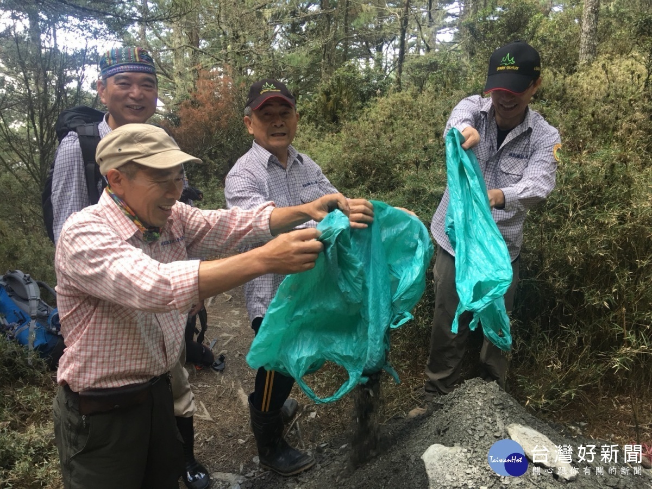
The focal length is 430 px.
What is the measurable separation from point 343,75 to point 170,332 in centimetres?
905

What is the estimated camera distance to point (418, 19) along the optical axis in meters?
12.1

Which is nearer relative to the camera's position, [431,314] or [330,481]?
[330,481]

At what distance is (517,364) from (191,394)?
212 cm

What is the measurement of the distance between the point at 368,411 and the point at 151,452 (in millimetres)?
988

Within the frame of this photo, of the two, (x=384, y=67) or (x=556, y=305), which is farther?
(x=384, y=67)

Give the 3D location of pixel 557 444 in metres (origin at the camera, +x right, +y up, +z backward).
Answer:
(1.12, -0.97, -2.09)

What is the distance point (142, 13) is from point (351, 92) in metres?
5.18

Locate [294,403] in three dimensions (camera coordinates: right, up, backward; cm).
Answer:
(-22, -114, -311)

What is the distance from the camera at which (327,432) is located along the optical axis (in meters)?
2.84

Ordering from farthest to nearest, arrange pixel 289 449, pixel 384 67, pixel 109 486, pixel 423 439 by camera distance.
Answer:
pixel 384 67 > pixel 289 449 > pixel 423 439 > pixel 109 486

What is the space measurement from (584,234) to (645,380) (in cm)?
99

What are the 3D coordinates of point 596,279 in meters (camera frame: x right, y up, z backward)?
(1.80, -0.23, -2.87)

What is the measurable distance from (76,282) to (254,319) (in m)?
0.98

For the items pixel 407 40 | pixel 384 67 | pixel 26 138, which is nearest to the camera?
pixel 26 138

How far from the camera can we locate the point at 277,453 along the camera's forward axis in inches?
95.7

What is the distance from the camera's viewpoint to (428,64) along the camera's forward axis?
40.7 feet

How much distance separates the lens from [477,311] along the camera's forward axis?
1732mm

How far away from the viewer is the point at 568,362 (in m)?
2.84

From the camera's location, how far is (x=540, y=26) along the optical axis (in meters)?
8.36

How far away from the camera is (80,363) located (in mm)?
1424

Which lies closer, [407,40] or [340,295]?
[340,295]

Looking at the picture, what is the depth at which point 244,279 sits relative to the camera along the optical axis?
1.28 m
